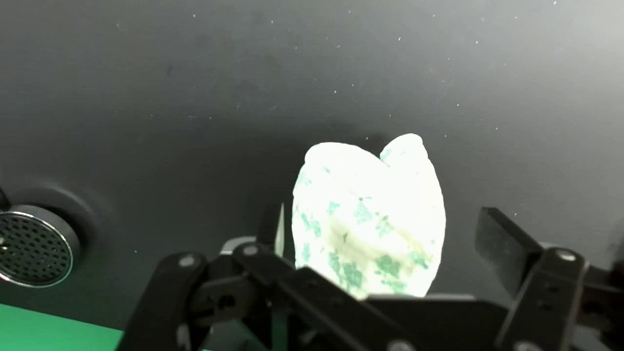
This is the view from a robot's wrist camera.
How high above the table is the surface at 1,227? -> 2.7 centimetres
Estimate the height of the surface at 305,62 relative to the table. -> 0.0 centimetres
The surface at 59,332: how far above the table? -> 1.7 centimetres
